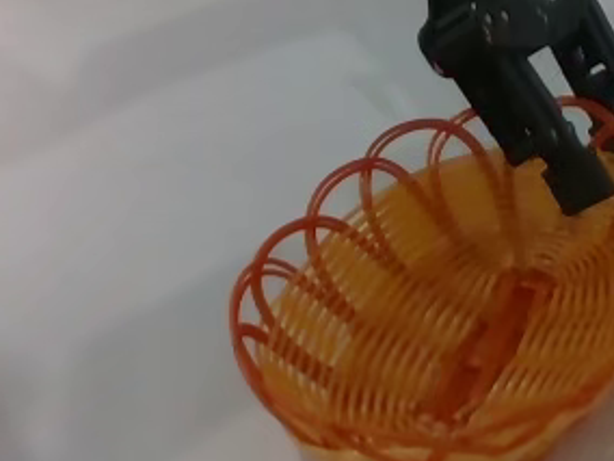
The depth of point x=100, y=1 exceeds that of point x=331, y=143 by 6 inches.
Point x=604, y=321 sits 15 inches from the camera.
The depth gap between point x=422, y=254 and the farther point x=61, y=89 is 7 inches.
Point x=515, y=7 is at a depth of 15 inches.
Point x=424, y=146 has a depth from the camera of 21 inches.
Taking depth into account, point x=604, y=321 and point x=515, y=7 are 4 inches apart.
